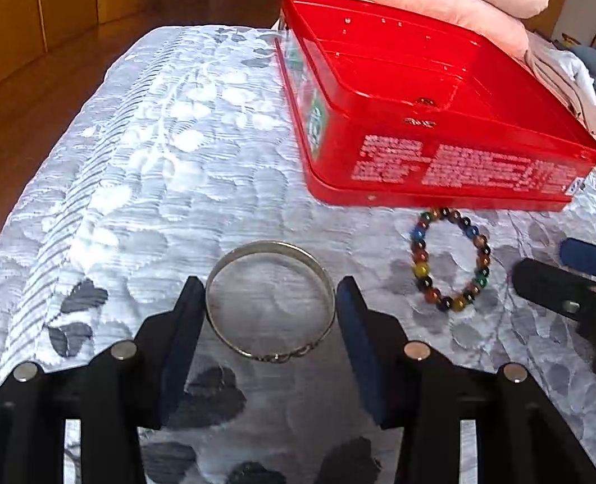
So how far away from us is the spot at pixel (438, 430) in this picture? Approximately 5.7 centimeters
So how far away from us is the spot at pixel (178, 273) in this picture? Approximately 14.7 centimeters
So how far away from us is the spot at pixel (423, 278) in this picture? Approximately 16.8 centimeters
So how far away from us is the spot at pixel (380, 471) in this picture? Approximately 11.0 centimeters
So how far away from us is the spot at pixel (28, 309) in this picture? Approximately 11.6 centimeters
